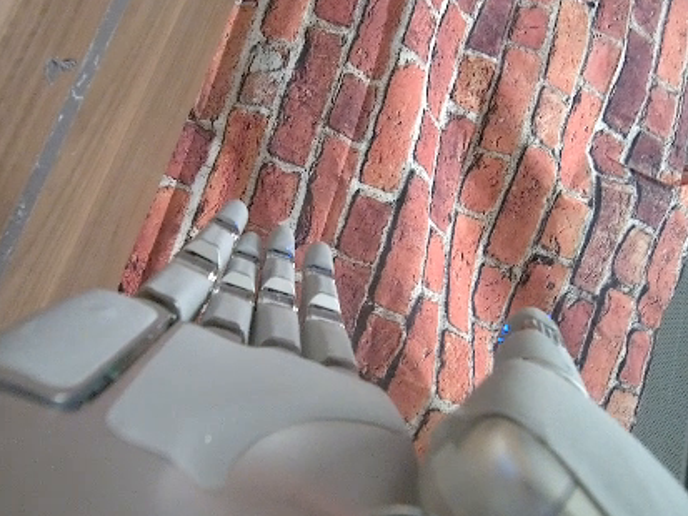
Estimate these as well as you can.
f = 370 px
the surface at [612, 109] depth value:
71 centimetres
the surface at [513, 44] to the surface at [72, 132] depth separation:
44 centimetres
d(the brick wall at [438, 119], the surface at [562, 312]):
36 centimetres
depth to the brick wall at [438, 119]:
63 centimetres
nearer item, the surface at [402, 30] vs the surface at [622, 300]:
the surface at [402, 30]
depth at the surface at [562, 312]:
65 centimetres
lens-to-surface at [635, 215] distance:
66 centimetres
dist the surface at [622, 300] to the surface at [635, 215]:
13 centimetres
